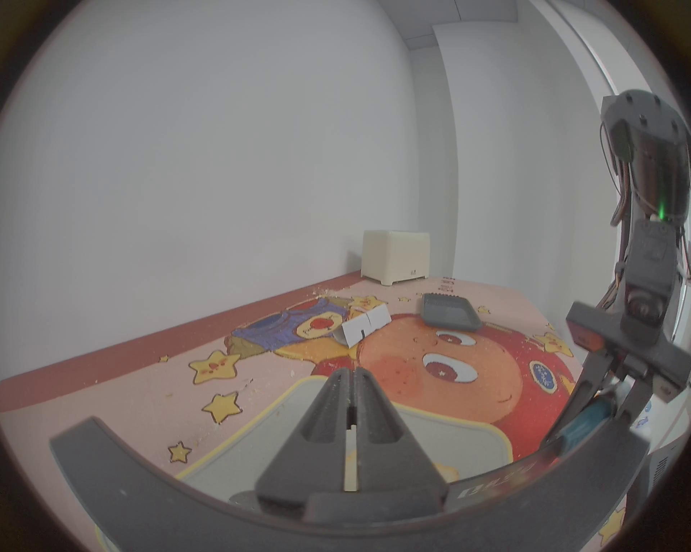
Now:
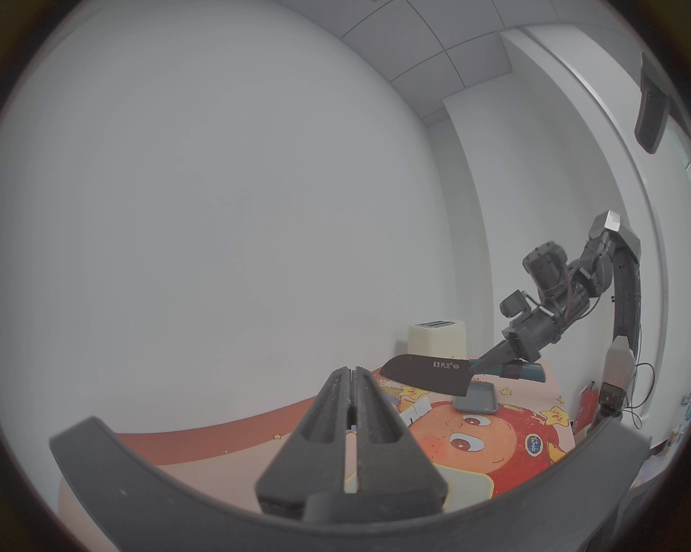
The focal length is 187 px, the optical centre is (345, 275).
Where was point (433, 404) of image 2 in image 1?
[393, 316]
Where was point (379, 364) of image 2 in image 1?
[326, 275]
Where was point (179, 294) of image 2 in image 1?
out of view
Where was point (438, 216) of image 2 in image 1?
[408, 136]
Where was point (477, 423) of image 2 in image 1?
[458, 341]
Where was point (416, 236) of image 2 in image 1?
[381, 143]
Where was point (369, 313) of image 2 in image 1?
[315, 207]
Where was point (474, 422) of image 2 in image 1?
[453, 341]
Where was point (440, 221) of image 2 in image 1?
[409, 142]
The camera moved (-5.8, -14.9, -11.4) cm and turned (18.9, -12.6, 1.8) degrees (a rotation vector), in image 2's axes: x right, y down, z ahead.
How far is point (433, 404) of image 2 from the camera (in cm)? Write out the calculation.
Match in image 1: (393, 316)
Lens distortion: too large to triangulate
Estimated depth ≈ 38.4 cm
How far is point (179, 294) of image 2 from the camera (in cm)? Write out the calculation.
Match in image 1: out of view, so can't triangulate
Estimated depth ≈ 28.6 cm
